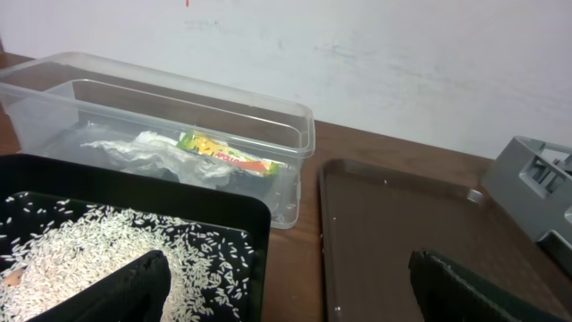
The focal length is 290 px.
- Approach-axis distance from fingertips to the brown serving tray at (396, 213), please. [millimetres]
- I'd say 263 millimetres.
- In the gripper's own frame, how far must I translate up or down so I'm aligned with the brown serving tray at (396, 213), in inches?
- Move 7 inches down.
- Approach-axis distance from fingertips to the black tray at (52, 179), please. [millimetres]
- I'd say 182 millimetres.
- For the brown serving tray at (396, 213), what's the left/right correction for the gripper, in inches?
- Just about 6 inches to the right.
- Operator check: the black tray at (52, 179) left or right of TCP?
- Hmm, left.
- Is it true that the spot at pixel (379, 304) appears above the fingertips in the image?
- No.
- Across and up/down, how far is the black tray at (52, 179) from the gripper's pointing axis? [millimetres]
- It's 239 millimetres to the left and 72 millimetres down.
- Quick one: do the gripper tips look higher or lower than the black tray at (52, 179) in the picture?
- In the picture, the gripper tips appear lower than the black tray at (52, 179).
